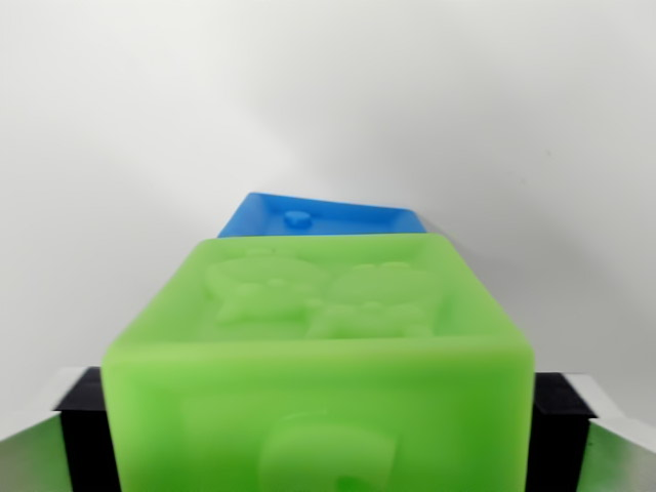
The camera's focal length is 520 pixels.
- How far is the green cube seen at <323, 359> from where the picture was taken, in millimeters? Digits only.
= 69
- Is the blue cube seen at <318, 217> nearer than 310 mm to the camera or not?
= Yes
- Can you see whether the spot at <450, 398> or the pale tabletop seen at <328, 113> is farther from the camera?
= pale tabletop seen at <328, 113>
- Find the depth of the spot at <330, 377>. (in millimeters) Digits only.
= 70
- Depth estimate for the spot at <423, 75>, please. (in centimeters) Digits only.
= 15.3
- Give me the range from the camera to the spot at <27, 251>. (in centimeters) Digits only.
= 16.9
